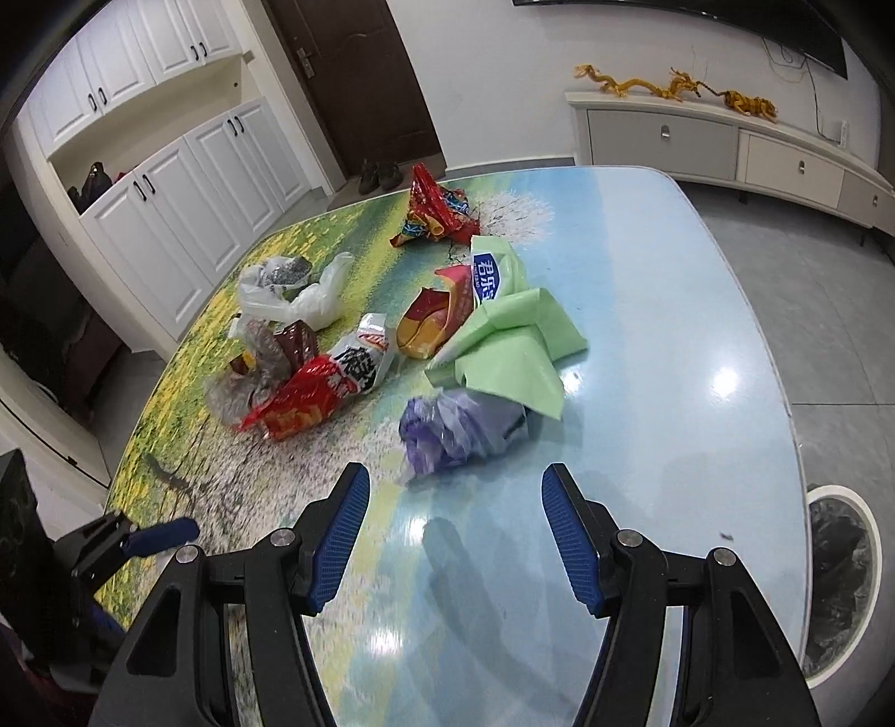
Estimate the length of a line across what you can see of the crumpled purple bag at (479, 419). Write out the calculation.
Physical size ~ 5.4 cm
Edge pixels: (403, 442), (524, 407)
Size in the image = sqrt((524 - 403)**2 + (442 - 407)**2) = 126 px
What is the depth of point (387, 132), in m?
1.801
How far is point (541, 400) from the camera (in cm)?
13.8
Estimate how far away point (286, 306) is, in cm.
23.1
